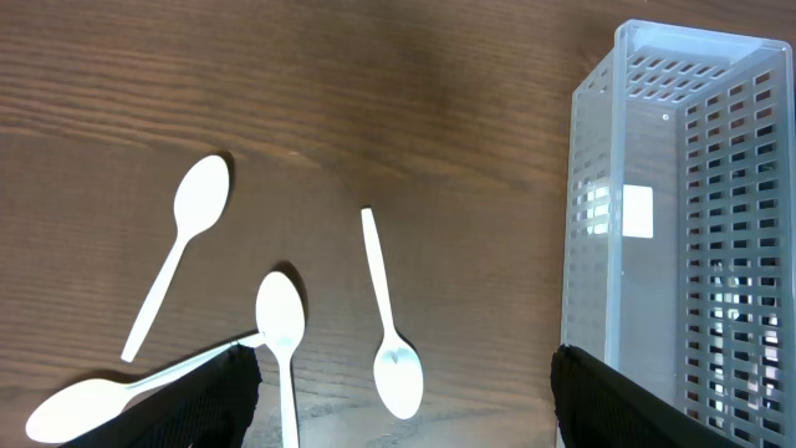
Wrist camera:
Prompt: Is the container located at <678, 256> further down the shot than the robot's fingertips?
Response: no

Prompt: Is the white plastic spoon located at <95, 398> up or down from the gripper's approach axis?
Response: down

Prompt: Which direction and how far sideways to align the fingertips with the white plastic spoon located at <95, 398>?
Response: left by 22.7 cm

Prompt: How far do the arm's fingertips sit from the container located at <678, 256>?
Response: roughly 35.4 cm

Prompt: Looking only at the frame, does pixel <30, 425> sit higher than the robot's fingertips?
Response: no

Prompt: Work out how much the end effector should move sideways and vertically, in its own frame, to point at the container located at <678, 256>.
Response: right by 24.4 cm; down by 10.7 cm

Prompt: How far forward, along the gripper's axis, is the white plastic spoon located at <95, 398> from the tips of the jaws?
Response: roughly 13.8 cm

